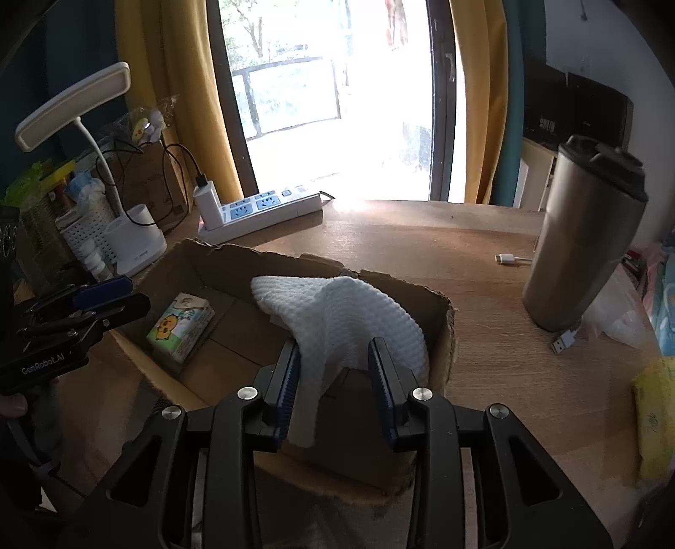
Need the camera-distance difference: the surface at (449,239) minus the surface at (212,370).
Approximately 9.5 centimetres.
What's the distance from my viewpoint to the surface at (336,433)?
Roughly 15.6 centimetres from the viewpoint.
The surface at (446,130) or the surface at (322,444), which one's closer?
The surface at (322,444) is closer to the camera.
Let me check the distance from the surface at (446,130) to the surface at (212,370).
It comes to 115.7 centimetres.
Distance from the surface at (336,433) to the surface at (449,239)?
25.2 centimetres
The surface at (517,382) — depth?
15.7 centimetres, roughly.
